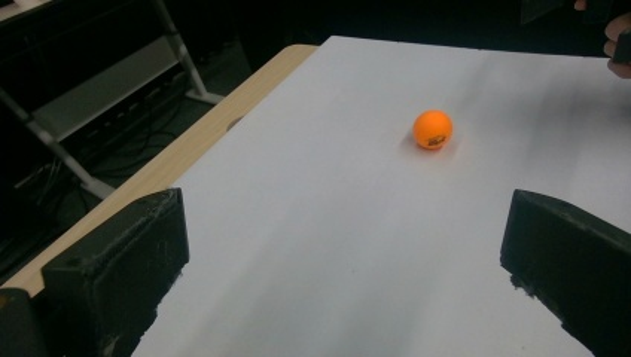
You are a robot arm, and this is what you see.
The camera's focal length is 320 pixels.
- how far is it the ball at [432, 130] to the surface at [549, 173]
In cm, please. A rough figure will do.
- Estimated: 11cm.
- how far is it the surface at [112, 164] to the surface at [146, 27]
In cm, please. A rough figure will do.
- Estimated: 70cm.
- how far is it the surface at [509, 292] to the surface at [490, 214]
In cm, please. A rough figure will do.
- Estimated: 7cm.
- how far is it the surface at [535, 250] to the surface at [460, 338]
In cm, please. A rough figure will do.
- Estimated: 18cm.
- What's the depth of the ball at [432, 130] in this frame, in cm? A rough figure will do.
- It's 32cm away.
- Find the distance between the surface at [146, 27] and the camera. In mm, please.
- It's 1591mm away.
